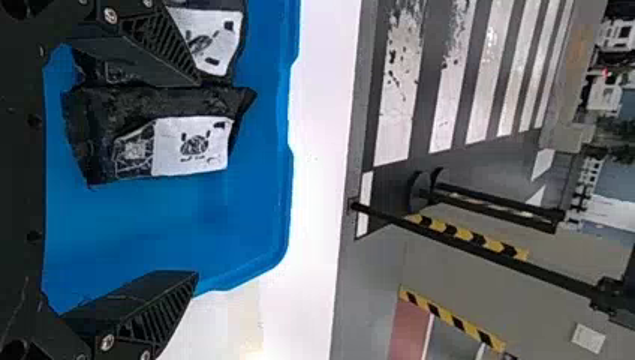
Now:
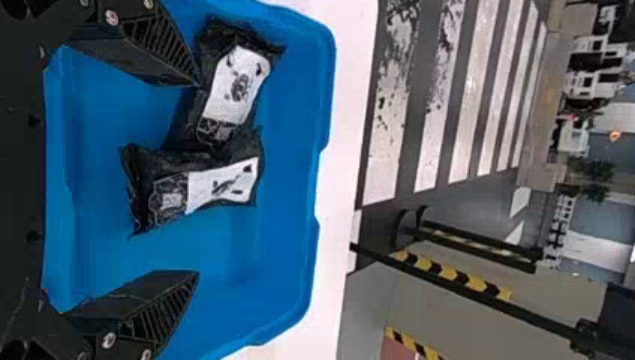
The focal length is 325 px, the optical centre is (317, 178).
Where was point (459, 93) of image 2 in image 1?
[478, 47]
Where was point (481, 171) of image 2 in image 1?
[501, 132]
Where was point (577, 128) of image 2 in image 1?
[609, 84]
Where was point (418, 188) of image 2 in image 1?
[433, 149]
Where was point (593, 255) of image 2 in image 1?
[620, 219]
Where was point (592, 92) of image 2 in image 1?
[629, 43]
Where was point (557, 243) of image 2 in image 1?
[581, 207]
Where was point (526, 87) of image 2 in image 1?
[554, 40]
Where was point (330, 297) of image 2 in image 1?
[323, 248]
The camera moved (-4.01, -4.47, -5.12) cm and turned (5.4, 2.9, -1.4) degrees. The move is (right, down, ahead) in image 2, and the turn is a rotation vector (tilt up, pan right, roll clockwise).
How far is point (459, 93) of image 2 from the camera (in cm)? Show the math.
Match in image 1: (478, 47)
Lens distortion: small
Without the rotation = (478, 47) rotated by (-5.4, -2.9, 1.4) degrees = (456, 87)
Shift in y = 87 - 93 = -6 px, too small to triangulate
Depth by eye ≈ 287.5 cm
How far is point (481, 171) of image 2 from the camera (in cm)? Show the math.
Match in image 1: (501, 132)
Lens distortion: small
Without the rotation = (501, 132) rotated by (-5.4, -2.9, 1.4) degrees = (479, 168)
Shift in y = 168 - 171 = -3 px, too small to triangulate
Depth by eye ≈ 392.3 cm
